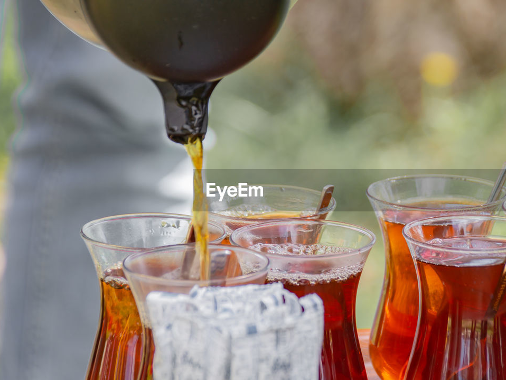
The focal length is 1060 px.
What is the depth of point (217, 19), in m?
0.411
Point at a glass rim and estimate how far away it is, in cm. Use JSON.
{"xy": [138, 216], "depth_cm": 46.8}
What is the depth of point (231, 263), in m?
0.414
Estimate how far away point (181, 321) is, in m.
0.361
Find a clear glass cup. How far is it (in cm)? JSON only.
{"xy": [469, 299], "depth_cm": 42.0}
